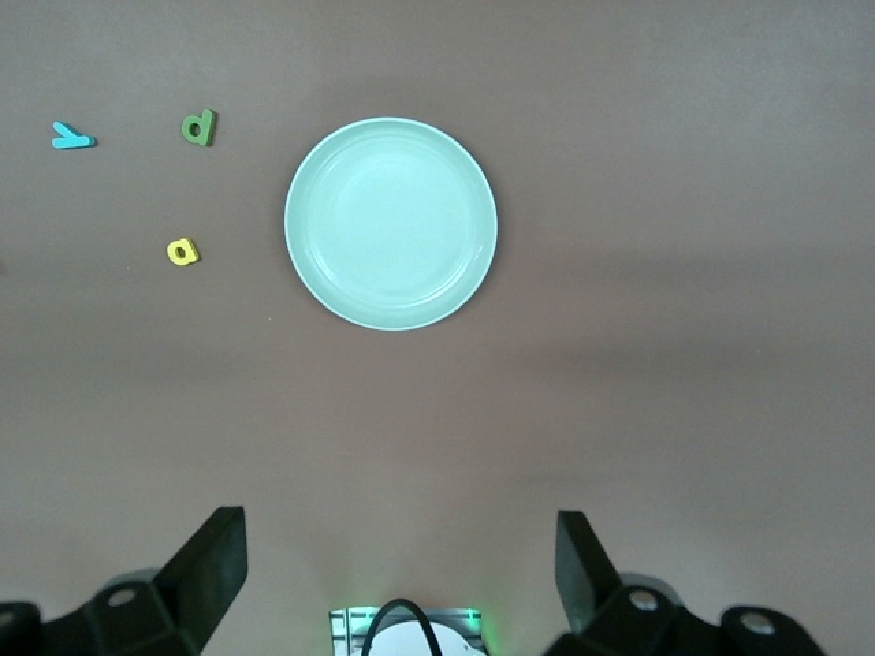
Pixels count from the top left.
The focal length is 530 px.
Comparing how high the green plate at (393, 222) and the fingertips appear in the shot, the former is higher.
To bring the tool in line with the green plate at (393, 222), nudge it left.
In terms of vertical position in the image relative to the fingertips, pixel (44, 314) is further up.
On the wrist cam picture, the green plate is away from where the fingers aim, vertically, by 12.3 cm up.
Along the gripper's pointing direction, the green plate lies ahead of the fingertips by 36.6 cm.
